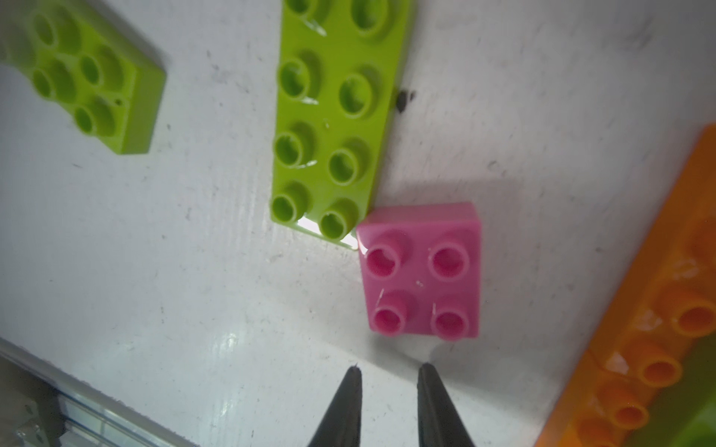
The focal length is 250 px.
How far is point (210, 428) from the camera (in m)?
0.145
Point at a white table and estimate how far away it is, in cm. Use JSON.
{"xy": [155, 271], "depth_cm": 11.5}
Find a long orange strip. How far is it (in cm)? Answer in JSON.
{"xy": [658, 328], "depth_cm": 6.5}
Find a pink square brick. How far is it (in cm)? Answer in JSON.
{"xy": [421, 271], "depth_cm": 7.1}
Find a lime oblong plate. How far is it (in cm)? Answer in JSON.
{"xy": [333, 116], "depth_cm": 7.0}
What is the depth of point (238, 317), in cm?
11.2
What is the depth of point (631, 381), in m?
0.069
